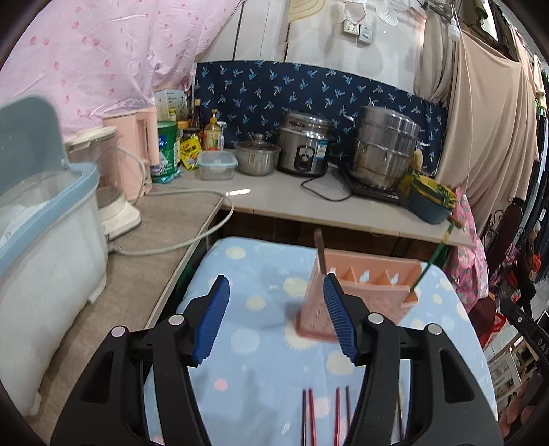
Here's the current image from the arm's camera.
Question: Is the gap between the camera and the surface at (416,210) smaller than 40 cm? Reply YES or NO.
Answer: NO

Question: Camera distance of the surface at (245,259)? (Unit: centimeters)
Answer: 47.3

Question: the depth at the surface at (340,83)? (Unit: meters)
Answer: 0.867

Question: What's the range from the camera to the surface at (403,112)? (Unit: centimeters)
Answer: 90.2

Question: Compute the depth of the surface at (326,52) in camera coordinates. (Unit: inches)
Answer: 34.1

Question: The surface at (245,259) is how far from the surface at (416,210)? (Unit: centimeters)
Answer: 73.3

